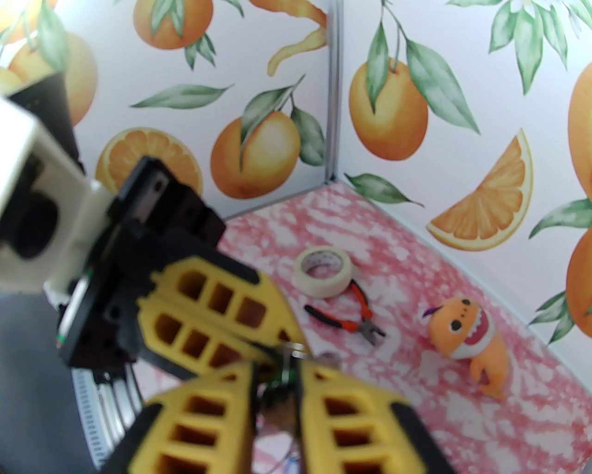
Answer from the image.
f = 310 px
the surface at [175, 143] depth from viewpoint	70.9 centimeters.
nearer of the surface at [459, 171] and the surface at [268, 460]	The surface at [268, 460].
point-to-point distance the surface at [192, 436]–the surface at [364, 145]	86.5 centimeters.
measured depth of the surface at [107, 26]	46.6 centimeters.
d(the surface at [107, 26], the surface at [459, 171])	82.6 centimeters.
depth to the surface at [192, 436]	5.5 centimeters.
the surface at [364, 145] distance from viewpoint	83.2 centimeters.
